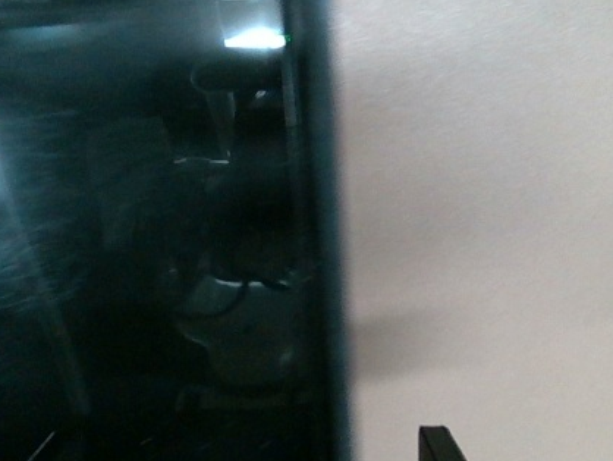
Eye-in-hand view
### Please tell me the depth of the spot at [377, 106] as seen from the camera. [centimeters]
Roughly 20.3 cm.

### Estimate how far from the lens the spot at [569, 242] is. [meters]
I'd estimate 0.220 m.

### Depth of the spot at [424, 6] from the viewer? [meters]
That's 0.196 m.

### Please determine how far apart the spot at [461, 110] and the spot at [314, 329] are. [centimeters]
It's about 10.0 cm.

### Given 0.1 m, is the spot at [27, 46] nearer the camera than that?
Nope

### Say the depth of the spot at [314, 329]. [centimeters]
22.6 cm.

